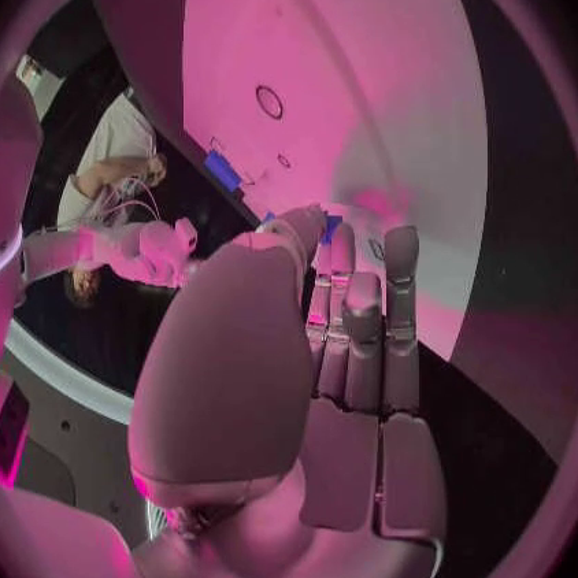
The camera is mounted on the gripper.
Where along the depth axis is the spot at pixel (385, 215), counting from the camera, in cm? 11.0 centimeters
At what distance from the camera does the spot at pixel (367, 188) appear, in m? 0.099 meters
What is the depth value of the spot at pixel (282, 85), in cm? 7.7 centimeters
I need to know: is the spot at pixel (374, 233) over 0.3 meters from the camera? no
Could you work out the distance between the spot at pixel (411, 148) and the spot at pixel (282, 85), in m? 0.070 meters
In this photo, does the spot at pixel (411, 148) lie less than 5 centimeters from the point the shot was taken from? no
